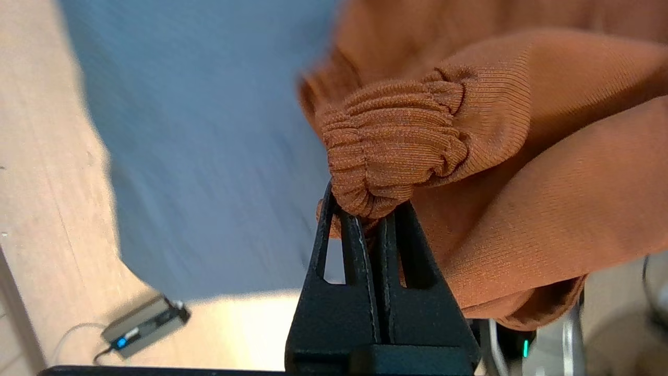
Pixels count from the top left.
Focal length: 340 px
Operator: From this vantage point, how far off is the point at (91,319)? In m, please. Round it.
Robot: Looks like 1.00 metres.
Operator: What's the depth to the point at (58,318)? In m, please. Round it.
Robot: Estimated at 1.00 metres.
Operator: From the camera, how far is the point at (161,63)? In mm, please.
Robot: Depth: 270 millimetres.
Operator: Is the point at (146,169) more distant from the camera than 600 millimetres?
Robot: No.
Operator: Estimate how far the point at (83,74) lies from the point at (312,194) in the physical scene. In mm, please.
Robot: Somewhere around 211 millimetres.
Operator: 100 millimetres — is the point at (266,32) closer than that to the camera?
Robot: No.
